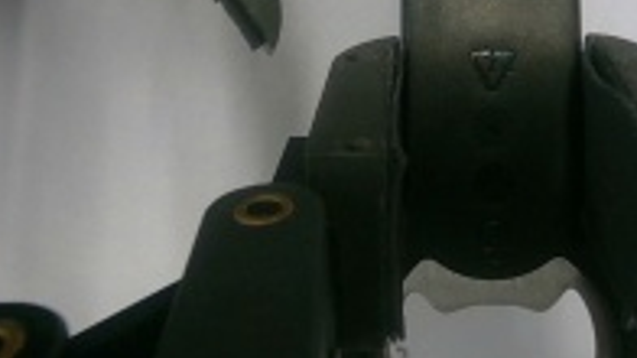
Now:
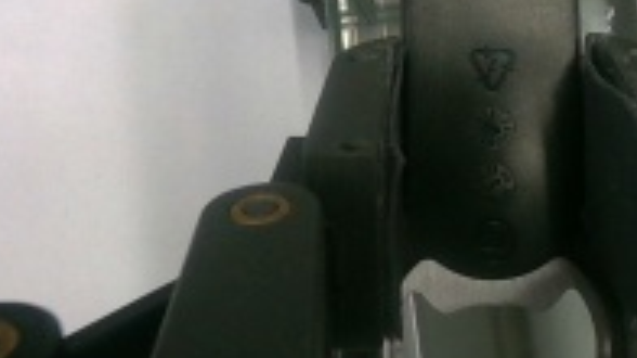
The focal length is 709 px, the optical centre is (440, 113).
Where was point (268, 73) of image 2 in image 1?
out of view
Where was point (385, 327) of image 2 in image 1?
on the gripper
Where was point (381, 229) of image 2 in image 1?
on the gripper
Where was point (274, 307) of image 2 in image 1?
on the gripper
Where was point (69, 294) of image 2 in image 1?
out of view
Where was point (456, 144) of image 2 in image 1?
moved
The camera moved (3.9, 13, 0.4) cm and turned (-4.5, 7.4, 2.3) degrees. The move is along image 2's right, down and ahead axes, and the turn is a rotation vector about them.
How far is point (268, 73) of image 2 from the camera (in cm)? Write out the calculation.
In image 1: out of view, so can't triangulate
Estimated depth ≈ 16.2 cm
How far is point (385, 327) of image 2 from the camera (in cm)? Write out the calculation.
In image 1: it moves with the camera, so can't triangulate
Estimated depth ≈ 7.9 cm
